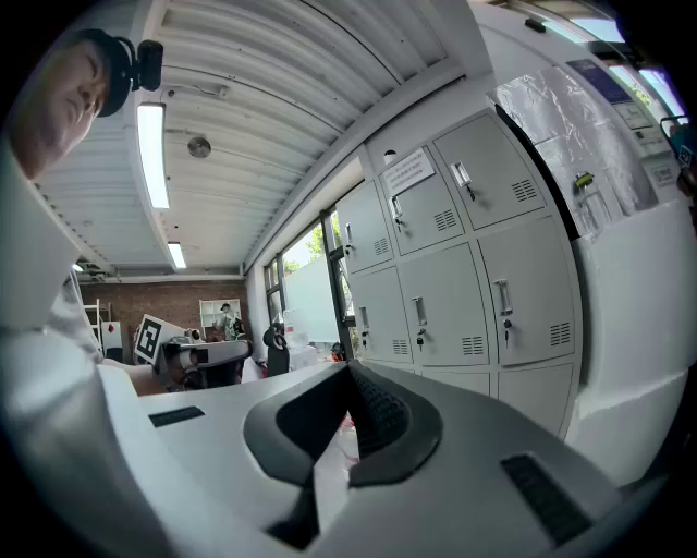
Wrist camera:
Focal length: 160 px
Estimate the distance from the camera to the lockers at pixel column 457, row 262.

around 50 cm

What depth does the camera see the spot at column 234, row 148 at?

around 117 cm

closest to cam between the spot at column 359, row 231 and the spot at column 222, row 257?

the spot at column 359, row 231

Find the real distance, not the image one, between the lockers at pixel column 457, row 262 and the spot at column 234, row 148.

around 208 cm

Distance, the spot at column 359, row 231 to the spot at column 222, row 257?

around 417 cm

how much further is the spot at column 264, row 229 than the spot at column 207, row 194 from the cam

around 127 cm

How far is the spot at column 318, row 295 from where the picture was taken?

around 246 cm

Check whether the distance from the camera to the spot at column 224, row 164 exceeds 80 cm.

yes

